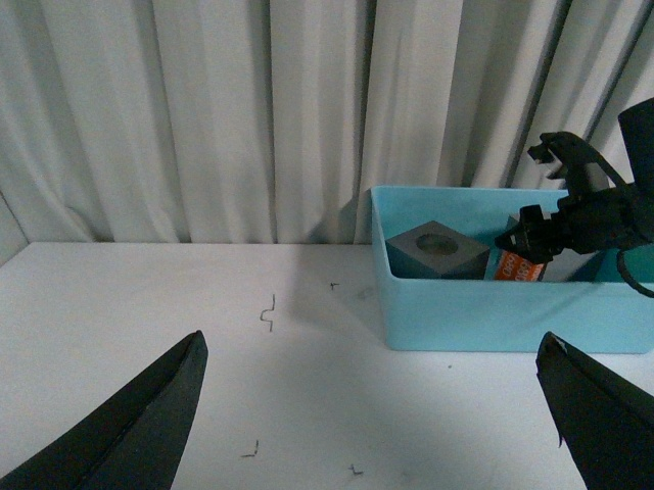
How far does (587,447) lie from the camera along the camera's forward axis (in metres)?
0.084

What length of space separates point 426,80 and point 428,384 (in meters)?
0.358

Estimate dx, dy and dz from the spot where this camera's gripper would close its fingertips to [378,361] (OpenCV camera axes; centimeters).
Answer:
(4.8, 9.9, 34.2)

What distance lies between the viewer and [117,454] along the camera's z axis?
0.065m

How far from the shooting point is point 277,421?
380mm

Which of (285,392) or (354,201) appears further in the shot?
(354,201)

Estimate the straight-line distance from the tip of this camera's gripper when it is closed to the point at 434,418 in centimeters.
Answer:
32.9

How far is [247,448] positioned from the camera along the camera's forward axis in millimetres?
356

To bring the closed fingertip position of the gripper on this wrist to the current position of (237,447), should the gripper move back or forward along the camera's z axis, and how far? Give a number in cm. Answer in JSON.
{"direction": "forward", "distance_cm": 25.5}

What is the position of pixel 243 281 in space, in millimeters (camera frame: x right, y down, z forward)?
(-114, 42, 563)

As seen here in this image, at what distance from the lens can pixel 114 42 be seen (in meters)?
0.468

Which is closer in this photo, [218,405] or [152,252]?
[218,405]

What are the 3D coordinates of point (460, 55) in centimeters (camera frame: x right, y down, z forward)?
(16.6, -24.3, 50.4)

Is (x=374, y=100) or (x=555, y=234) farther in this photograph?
(x=374, y=100)

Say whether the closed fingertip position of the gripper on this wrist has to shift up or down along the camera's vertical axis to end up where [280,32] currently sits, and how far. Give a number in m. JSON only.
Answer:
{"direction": "up", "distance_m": 0.271}

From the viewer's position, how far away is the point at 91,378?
1.377ft

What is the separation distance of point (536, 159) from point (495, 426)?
0.266 metres

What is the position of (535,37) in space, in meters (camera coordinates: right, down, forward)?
(0.250, -0.255, 0.482)

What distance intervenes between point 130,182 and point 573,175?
0.542 meters

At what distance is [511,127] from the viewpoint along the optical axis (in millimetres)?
552

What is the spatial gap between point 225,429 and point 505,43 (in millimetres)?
537

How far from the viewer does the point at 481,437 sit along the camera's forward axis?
1.208 feet

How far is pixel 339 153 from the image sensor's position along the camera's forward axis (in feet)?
1.834

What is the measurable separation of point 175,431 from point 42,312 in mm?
531

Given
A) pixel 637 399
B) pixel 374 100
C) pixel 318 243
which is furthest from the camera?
pixel 318 243

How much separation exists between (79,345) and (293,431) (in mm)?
272

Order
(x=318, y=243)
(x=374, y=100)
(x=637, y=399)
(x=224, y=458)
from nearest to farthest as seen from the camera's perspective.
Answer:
(x=637, y=399) < (x=224, y=458) < (x=374, y=100) < (x=318, y=243)
